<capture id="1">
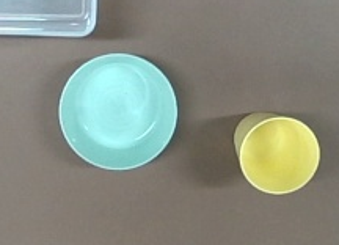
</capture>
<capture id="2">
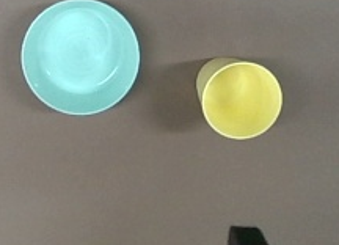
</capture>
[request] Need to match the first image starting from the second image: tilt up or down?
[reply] up
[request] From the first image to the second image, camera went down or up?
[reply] down
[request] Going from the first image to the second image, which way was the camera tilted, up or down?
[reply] down
